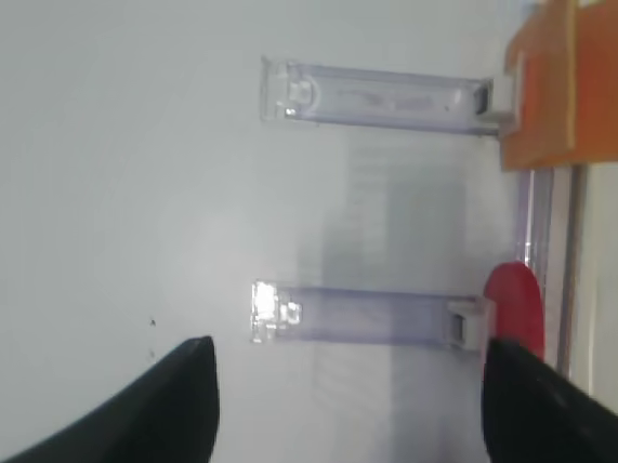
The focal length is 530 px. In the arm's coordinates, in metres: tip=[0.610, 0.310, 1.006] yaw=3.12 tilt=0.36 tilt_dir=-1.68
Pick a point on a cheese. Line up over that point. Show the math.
Cheese: pixel (579, 81)
Where the gripper would land: (334, 273)
Gap right in the image: about 0.115 m
Gap up in the image: about 0.098 m
Image right, in the arm's axes = (cos(yaw), sin(yaw)) = (cos(3.12), sin(3.12)) = (-1.000, 0.022)
Image up, in the arm's axes = (-sin(yaw), cos(yaw)) = (-0.022, -1.000)
Move = gap right * image right + gap up * image up = 0.115 * (-1.000, 0.022) + 0.098 * (-0.022, -1.000) = (-0.117, -0.095) m
New position = tip + move = (0.610, 0.310) + (-0.117, -0.095) = (0.493, 0.215) m
Distance to move = sqrt((-0.117)^2 + (-0.095)^2) = 0.151 m
Already lined up (within 0.02 m)? 0.151 >= 0.02, so no
